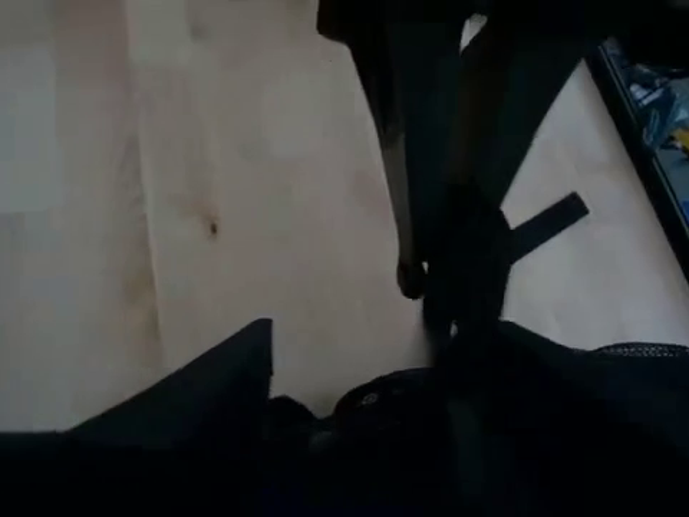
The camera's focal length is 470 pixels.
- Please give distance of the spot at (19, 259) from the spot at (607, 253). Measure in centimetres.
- 47.0 centimetres
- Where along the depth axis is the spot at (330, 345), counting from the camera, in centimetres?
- 28.9 centimetres
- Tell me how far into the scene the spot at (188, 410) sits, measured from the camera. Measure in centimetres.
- 6.3 centimetres
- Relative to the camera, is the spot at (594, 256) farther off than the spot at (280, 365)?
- Yes
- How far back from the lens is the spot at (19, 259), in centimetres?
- 23.0 centimetres
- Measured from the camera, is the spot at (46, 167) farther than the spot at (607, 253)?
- No
